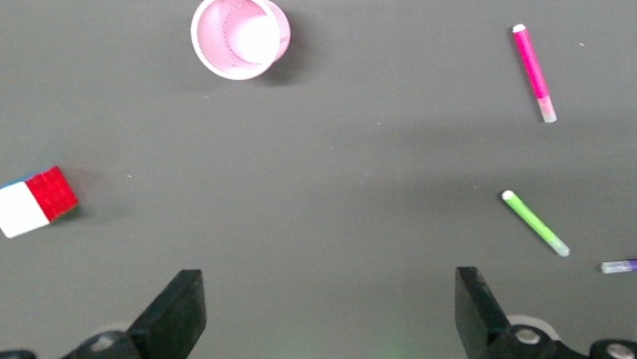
For alignment with the pink cup, is a rightward move of the end effector required? Yes or no? Answer: No
Vertical misalignment, gripper frame, to the pink cup: how much and which way in m? Answer: 0.152 metres up.
How far ahead of the fingertips, in the direction they point, is the pink cup in m? Answer: The pink cup: 0.378 metres.
